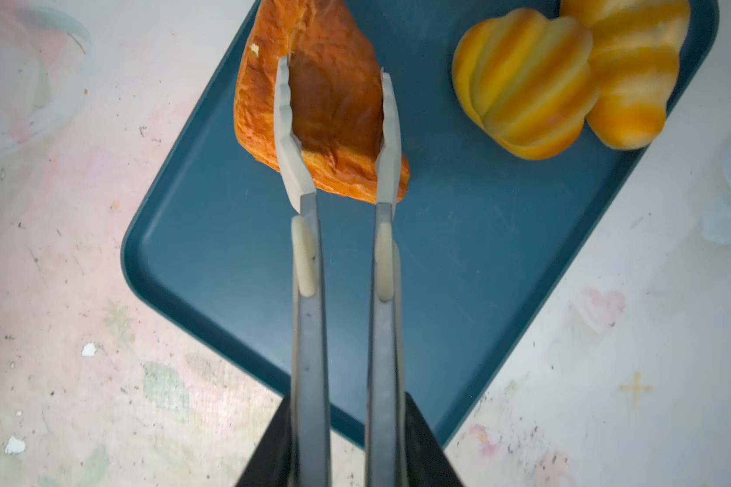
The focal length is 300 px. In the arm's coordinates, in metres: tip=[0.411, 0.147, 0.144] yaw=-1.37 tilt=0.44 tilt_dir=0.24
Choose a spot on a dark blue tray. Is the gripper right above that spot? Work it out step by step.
Dark blue tray: pixel (211, 237)
Spot straight below the gripper: (339, 409)
Gap right in the picture ≈ -0.096 m
Gap up in the picture ≈ 0.048 m
Picture right, in the arm's axes = (cos(yaw), sin(yaw)) = (cos(-1.37), sin(-1.37)) = (0.199, -0.980)
Picture up, in the arm's axes = (-sin(yaw), cos(yaw)) = (0.980, 0.199)
Move = gap right × picture right + gap up × picture up = -0.096 × (0.199, -0.980) + 0.048 × (0.980, 0.199) = (0.028, 0.104) m
Target = tip + move = (0.411, 0.147) + (0.028, 0.104) = (0.439, 0.251) m
Distance to move = √(0.028² + 0.104²) = 0.108 m
Lined up (within 0.02 m)? 0.108 ≥ 0.02, so no
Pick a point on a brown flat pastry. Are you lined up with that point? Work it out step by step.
Brown flat pastry: pixel (334, 114)
Spot straight below the gripper: (339, 409)
Gap right in the picture ≈ -0.004 m
Gap up in the picture ≈ 0.108 m
Picture right, in the arm's axes = (cos(yaw), sin(yaw)) = (cos(-1.37), sin(-1.37)) = (0.199, -0.980)
Picture up, in the arm's axes = (-sin(yaw), cos(yaw)) = (0.980, 0.199)
Move = gap right × picture right + gap up × picture up = -0.004 × (0.199, -0.980) + 0.108 × (0.980, 0.199) = (0.105, 0.025) m
Target = tip + move = (0.411, 0.147) + (0.105, 0.025) = (0.516, 0.172) m
Distance to move = √(0.105² + 0.025²) = 0.108 m
Lined up (within 0.02 m)? 0.108 ≥ 0.02, so no
